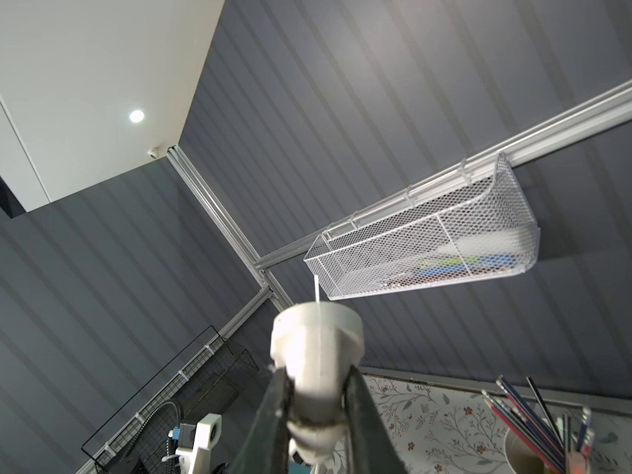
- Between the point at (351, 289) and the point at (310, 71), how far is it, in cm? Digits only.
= 39.6
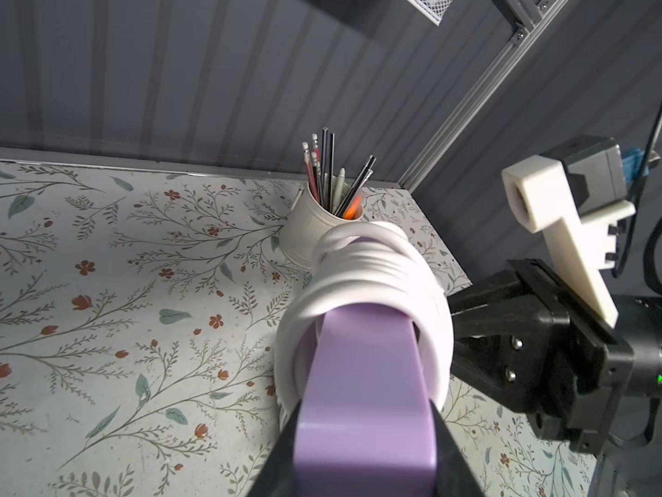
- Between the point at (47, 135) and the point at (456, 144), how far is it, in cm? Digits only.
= 78.4
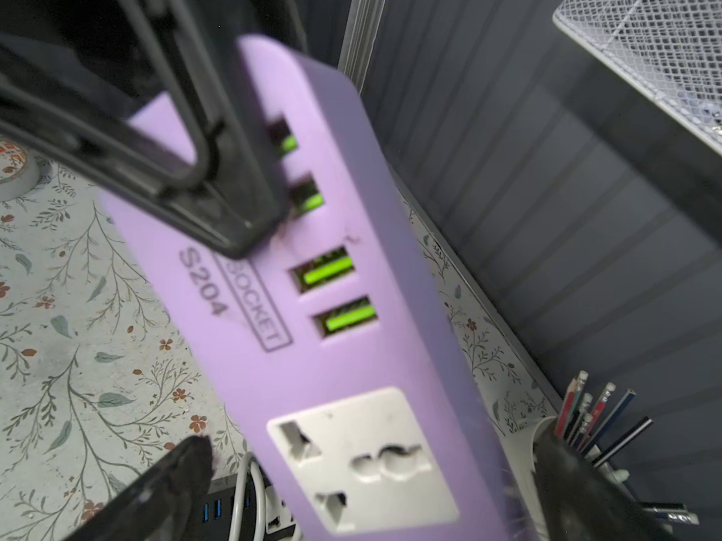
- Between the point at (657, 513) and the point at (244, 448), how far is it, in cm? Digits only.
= 37.4
